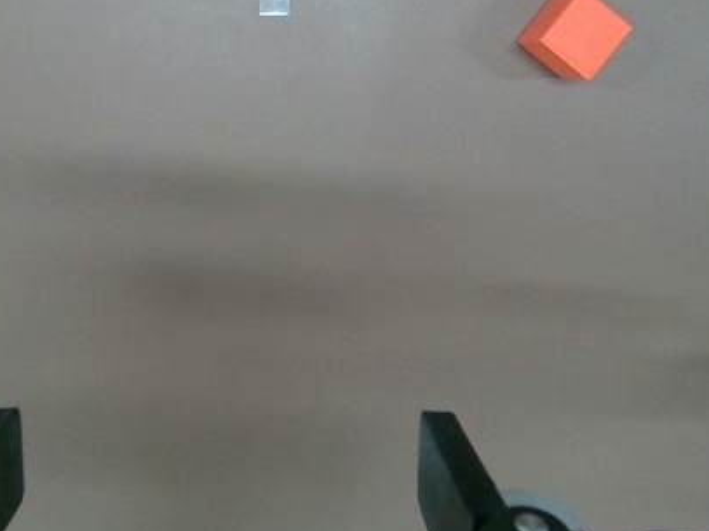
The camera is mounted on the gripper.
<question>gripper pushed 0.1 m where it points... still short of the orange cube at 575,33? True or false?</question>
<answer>true</answer>
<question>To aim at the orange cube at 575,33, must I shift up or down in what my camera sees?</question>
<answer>up</answer>
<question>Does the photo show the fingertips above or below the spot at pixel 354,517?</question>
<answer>above</answer>
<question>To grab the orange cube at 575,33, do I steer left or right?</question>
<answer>right</answer>
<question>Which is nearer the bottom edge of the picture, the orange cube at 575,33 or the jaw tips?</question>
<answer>the jaw tips</answer>
